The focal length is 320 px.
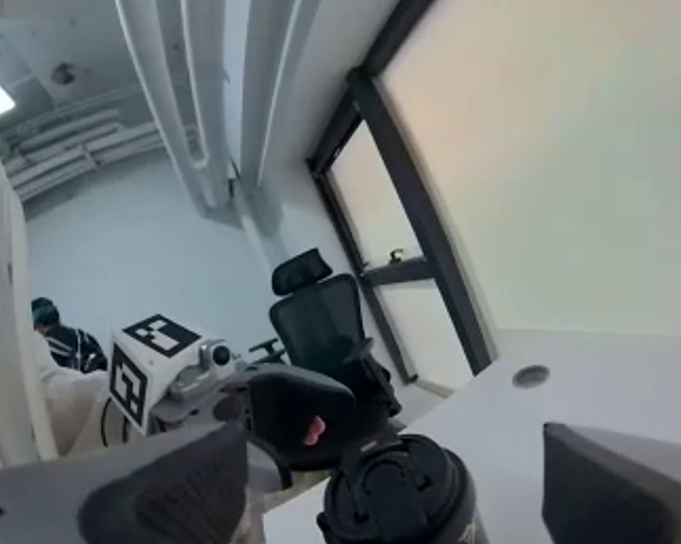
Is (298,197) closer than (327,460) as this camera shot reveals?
No

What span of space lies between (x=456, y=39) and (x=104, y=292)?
9.463 ft

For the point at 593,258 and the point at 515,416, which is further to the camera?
the point at 593,258

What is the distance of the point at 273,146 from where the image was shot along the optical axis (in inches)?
67.64

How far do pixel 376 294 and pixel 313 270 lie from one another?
2.170 feet

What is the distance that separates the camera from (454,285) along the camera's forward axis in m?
1.227

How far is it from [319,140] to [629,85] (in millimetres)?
1633

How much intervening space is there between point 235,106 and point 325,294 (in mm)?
1098

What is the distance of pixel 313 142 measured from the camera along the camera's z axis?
186.0 cm

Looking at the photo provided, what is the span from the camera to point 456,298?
1.224 metres

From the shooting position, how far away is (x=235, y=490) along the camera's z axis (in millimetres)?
80

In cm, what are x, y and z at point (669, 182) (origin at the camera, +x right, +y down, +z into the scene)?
(69.0, -19.5, 45.1)

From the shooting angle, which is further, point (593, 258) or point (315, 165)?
point (315, 165)

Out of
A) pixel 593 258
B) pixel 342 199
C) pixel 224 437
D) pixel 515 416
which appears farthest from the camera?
pixel 342 199

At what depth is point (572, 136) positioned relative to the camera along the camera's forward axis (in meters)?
0.626

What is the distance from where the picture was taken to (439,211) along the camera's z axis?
1.223 metres

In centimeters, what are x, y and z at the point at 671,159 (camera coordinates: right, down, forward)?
(67.9, -24.0, 43.0)

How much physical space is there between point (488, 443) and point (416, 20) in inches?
48.11

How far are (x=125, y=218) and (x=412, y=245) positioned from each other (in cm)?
234.1

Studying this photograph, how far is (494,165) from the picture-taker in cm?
89.0

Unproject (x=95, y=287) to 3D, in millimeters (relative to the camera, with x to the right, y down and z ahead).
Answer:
(-2003, 129, 2321)

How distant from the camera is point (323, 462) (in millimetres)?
1073

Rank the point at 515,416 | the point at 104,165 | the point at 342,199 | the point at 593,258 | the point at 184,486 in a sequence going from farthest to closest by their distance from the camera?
the point at 104,165 > the point at 342,199 > the point at 593,258 > the point at 515,416 > the point at 184,486
